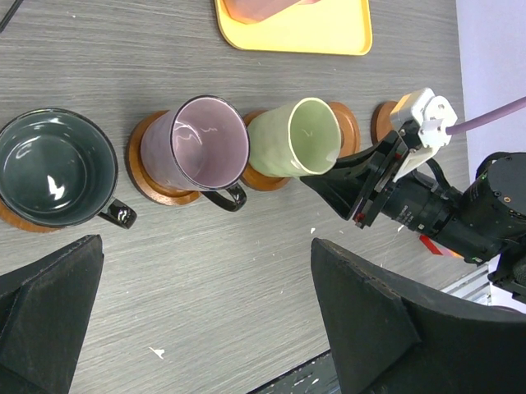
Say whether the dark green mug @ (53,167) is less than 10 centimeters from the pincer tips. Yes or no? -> No
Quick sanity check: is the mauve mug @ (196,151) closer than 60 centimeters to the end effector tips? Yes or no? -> Yes
